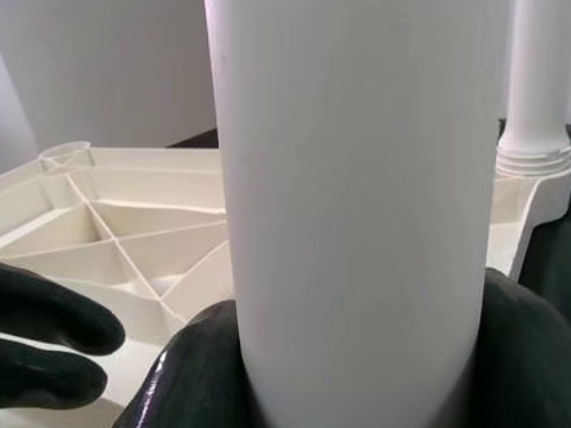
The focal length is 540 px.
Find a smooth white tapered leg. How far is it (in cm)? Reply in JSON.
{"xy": [355, 67], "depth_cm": 5.7}
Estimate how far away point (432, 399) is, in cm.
6.9
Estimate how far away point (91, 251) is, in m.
0.331
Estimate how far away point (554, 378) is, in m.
0.061
